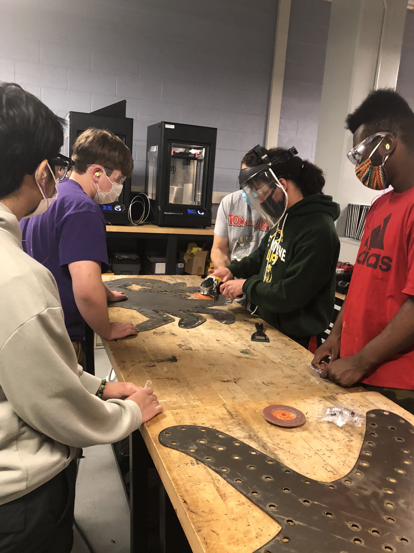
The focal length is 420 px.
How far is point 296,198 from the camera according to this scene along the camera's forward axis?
175cm

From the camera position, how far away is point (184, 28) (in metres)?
3.99

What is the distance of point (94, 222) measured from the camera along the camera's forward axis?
1504mm

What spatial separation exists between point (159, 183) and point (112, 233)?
578mm

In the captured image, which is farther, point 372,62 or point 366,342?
point 372,62

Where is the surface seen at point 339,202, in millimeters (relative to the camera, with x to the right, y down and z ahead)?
(1079, -601, 3375)

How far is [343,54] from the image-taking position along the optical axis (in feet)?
10.9

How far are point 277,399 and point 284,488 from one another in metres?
0.37

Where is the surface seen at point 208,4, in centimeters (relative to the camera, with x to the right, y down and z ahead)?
(1, -261, 401)

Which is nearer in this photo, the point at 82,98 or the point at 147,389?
the point at 147,389

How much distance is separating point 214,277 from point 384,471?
4.51 ft

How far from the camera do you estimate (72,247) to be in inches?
57.8

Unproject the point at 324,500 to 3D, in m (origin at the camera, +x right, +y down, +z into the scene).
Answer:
(0.21, 0.40, 0.75)

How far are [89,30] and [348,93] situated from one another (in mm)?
2334

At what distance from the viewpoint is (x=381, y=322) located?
1.29 meters

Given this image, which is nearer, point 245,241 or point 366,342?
point 366,342

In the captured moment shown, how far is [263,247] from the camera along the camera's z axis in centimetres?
221

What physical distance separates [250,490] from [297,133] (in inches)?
170

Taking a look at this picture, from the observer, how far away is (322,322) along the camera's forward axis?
67.3 inches

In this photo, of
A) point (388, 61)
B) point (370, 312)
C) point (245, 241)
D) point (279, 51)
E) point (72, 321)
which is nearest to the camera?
point (370, 312)

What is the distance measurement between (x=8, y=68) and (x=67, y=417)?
370 centimetres

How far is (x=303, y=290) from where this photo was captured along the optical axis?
1.58 m

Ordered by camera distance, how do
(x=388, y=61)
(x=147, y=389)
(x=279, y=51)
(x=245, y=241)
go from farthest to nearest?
(x=279, y=51)
(x=388, y=61)
(x=245, y=241)
(x=147, y=389)
